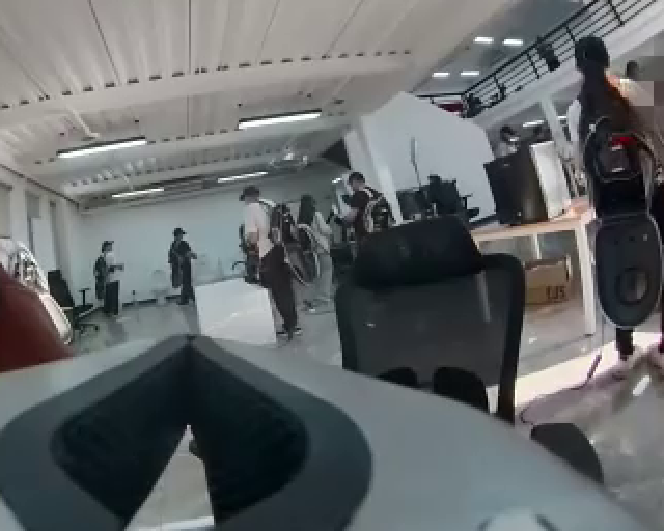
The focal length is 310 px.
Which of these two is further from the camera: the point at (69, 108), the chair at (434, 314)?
the point at (69, 108)
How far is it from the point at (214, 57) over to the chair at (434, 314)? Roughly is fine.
10 feet
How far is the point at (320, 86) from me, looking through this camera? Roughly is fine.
13 feet
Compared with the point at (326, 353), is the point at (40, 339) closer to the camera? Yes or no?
yes
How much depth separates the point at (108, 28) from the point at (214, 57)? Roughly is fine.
3 feet
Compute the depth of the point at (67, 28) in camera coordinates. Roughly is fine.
4 feet
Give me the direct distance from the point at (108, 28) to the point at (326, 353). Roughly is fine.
11 feet
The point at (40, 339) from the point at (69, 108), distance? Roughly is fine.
11 feet
